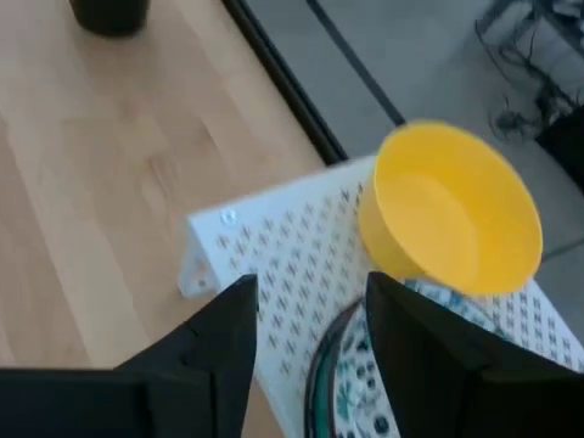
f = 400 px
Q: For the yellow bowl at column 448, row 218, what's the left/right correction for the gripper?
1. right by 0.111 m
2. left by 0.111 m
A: 1
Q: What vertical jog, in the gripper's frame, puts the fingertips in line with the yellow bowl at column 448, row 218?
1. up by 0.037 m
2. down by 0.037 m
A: 2
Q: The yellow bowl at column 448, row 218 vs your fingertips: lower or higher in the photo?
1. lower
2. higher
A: 2
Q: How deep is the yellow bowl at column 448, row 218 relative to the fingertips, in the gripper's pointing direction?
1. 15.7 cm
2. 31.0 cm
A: 1
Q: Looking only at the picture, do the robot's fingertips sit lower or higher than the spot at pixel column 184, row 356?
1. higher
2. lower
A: 1
